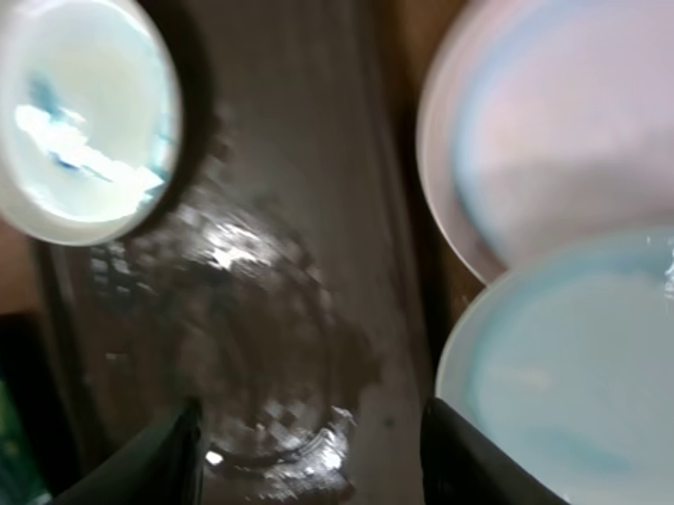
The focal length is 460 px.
[INFO] the spot at pixel 480,293 distance from viewpoint: 26.1 cm
[INFO] the spot at pixel 357,411 distance from viewpoint: 29.5 cm
[INFO] depth at the spot at pixel 329,162: 28.0 cm
[INFO] distance camera to the spot at pixel 645,448: 24.5 cm
[INFO] proximity winner the spot at pixel 624,366 vs the spot at pixel 100,450: The spot at pixel 624,366
